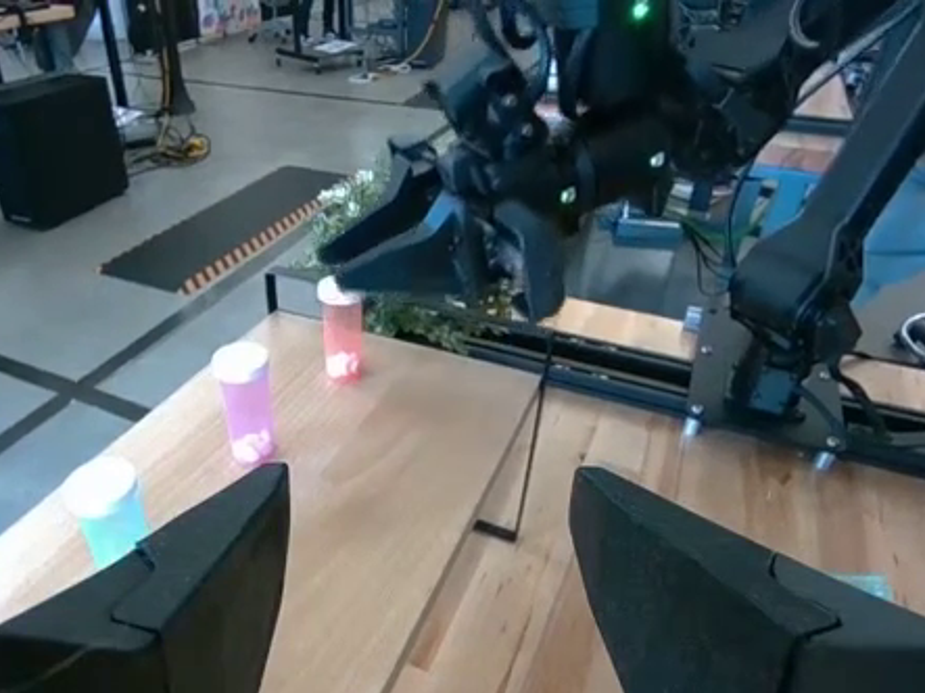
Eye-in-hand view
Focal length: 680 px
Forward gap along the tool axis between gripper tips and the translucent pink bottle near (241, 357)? 21.9 centimetres
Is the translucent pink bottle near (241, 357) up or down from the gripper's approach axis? Down
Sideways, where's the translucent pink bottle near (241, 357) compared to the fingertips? Left 8.0 centimetres
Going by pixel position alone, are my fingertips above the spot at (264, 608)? Yes
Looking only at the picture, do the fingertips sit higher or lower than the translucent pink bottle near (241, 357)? Lower
